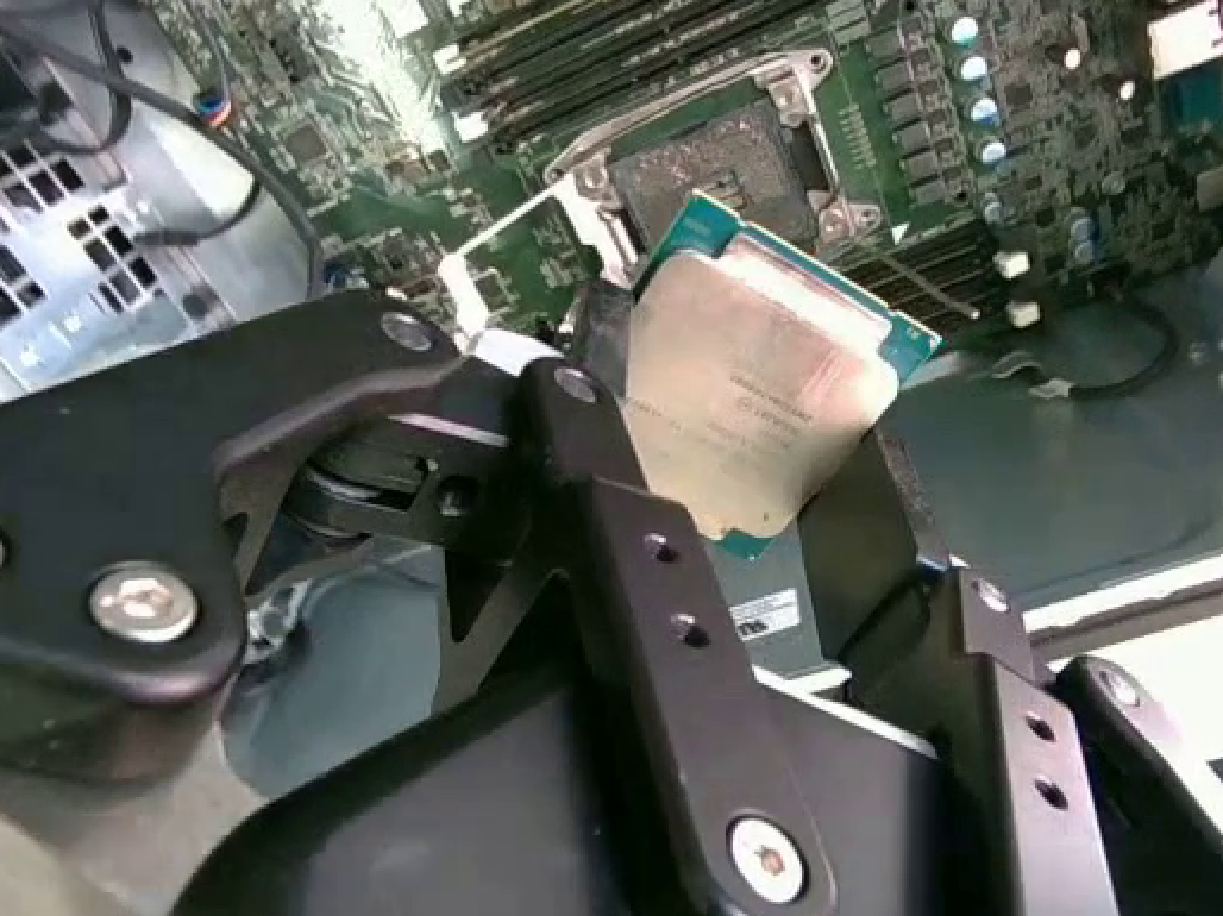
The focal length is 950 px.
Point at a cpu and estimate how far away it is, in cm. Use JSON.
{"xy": [760, 389], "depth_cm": 14.5}
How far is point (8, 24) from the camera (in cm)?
28.4
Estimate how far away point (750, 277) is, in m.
0.136
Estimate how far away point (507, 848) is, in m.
0.062
